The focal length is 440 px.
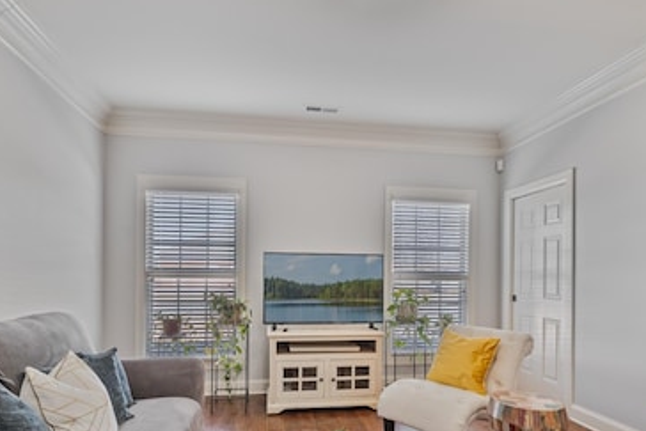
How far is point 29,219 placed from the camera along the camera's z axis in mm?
2803

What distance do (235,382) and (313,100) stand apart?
2.68 m

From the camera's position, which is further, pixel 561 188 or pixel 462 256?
pixel 462 256

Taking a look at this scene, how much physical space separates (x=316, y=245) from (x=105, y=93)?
2.21 m

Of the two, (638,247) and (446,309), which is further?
(446,309)

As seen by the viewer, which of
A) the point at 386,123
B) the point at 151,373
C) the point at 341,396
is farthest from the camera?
the point at 386,123

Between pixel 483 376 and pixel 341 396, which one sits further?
pixel 341 396

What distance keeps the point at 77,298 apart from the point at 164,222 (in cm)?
105

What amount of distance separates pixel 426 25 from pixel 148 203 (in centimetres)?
283

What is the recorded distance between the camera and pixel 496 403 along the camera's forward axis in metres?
2.24

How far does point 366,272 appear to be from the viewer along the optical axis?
14.3 ft

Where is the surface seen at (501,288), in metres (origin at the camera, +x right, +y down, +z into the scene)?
(1.86, 0.78, 4.53)

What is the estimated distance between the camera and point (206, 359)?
13.3 ft

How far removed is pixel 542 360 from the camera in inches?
148

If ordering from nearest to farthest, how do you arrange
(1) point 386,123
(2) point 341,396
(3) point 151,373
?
(3) point 151,373
(2) point 341,396
(1) point 386,123

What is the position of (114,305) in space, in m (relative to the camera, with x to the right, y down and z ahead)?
(-1.91, 0.86, 4.03)

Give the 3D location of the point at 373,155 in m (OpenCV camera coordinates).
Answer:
(0.51, -0.57, 4.56)

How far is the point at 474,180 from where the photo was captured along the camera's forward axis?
4.71m

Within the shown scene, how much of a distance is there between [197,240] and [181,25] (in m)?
1.99

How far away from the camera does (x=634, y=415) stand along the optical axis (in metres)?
2.81

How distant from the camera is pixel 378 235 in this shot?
176 inches

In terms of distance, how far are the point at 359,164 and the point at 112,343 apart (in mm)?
2890

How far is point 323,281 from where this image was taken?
168 inches
